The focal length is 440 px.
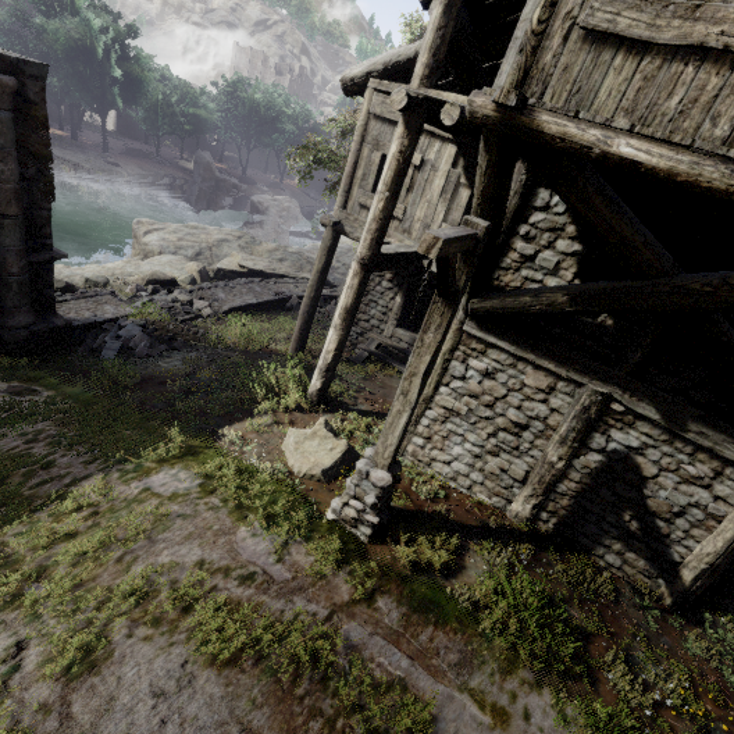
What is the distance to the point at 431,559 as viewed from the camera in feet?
21.2

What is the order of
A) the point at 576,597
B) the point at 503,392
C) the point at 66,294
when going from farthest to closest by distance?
the point at 66,294 → the point at 503,392 → the point at 576,597

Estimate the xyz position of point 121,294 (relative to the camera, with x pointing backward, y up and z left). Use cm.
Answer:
(-1598, 261, 880)

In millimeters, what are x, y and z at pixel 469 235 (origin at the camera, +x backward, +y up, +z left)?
(-4573, 1338, -1042)

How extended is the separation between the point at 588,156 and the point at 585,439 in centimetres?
438

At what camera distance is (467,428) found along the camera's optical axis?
317 inches

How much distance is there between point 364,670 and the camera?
4.75 meters

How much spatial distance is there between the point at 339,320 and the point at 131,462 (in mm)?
4543

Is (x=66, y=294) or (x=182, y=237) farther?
(x=182, y=237)

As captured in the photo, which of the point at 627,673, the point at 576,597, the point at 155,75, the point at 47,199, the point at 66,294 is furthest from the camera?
the point at 155,75

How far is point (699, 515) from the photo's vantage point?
6437 millimetres

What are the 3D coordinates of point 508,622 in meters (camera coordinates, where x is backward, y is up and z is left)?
(-5.82, -3.37, -1.86)

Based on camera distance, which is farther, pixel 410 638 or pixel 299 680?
pixel 410 638

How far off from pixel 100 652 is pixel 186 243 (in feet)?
73.5

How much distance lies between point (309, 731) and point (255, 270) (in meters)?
20.1

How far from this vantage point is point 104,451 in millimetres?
7031

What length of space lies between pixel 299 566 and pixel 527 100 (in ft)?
19.5

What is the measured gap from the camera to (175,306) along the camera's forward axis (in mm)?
14989

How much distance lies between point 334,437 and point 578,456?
4188 mm

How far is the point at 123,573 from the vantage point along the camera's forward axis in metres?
5.20

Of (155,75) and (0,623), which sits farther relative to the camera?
(155,75)

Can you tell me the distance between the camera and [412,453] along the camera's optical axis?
28.7 feet

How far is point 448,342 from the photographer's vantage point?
25.6 ft
